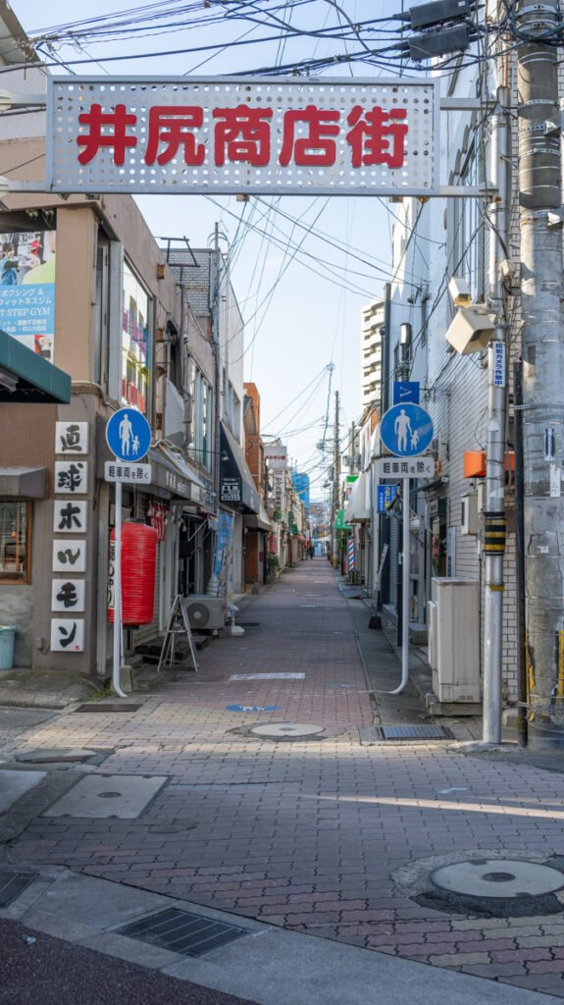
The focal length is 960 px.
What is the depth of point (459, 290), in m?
8.95
